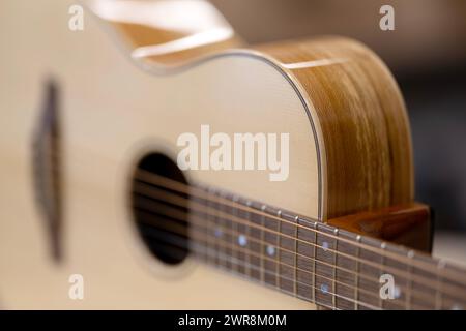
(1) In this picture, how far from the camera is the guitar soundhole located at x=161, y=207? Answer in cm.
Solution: It's 104.8 cm away.
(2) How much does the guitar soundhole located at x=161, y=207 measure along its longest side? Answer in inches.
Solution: About 3.9 in, I think.
